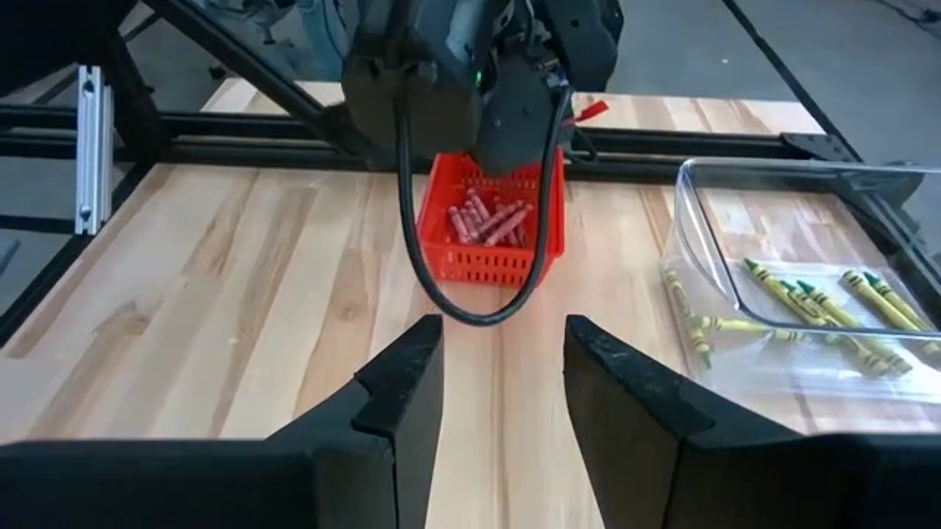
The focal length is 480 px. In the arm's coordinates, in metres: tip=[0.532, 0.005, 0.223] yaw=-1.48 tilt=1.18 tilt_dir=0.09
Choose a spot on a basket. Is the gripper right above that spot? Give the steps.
Basket: pixel (493, 221)
Spot straight below the gripper: below the picture
Error right in the picture ≈ 0.014 m
Error up in the picture ≈ 0.273 m
Picture right, in the arm's axes = (cos(yaw), sin(yaw)) = (cos(-1.48), sin(-1.48)) = (0.091, -0.996)
Picture up, in the arm's axes = (-sin(yaw), cos(yaw)) = (0.996, 0.091)
Move = error right × picture right + error up × picture up = 0.014 × (0.091, -0.996) + 0.273 × (0.996, 0.091) = (0.273, 0.011) m
New position = tip + move = (0.532, 0.005) + (0.273, 0.011) = (0.805, 0.016) m
Distance to move = √(0.273² + 0.011²) = 0.273 m
Lined up (within 0.02 m)? 0.273 ≥ 0.02, so no
